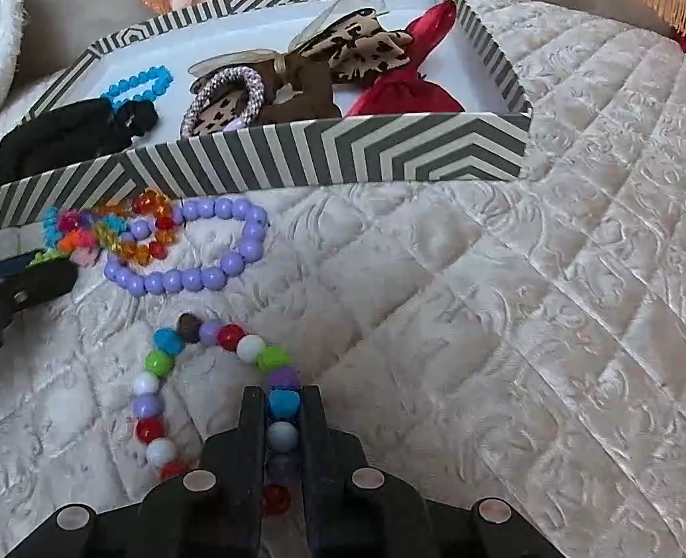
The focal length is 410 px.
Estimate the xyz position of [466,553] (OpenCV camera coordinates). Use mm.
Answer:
(27, 52, 64)

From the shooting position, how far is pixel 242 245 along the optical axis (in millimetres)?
161

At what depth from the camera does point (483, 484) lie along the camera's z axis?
0.10 metres

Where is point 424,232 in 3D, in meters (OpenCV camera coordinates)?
(0.033, -0.018, 0.161)

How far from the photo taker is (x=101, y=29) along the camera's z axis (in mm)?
422

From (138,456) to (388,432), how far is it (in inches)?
3.25

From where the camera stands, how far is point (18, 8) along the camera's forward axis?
0.993 ft

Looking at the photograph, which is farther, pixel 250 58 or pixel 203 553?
pixel 250 58

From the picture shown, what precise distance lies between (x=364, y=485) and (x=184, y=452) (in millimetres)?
70

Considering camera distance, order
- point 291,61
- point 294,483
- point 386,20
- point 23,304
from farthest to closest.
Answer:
point 386,20 > point 291,61 > point 23,304 > point 294,483

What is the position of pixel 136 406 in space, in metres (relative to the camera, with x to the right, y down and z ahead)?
(-0.070, 0.044, 0.123)

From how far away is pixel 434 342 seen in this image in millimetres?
132

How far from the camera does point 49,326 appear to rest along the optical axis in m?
0.15

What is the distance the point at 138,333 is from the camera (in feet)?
0.48

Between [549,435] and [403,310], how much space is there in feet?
0.21

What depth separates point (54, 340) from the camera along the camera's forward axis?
0.15 meters

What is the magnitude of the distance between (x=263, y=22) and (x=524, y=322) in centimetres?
32.3

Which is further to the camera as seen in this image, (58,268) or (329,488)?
(58,268)

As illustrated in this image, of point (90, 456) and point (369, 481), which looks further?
point (90, 456)

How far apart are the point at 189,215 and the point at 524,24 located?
0.31m

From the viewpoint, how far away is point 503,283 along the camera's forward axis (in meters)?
0.14

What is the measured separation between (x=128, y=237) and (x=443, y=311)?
0.457 feet

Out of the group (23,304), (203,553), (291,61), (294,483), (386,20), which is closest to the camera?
(203,553)
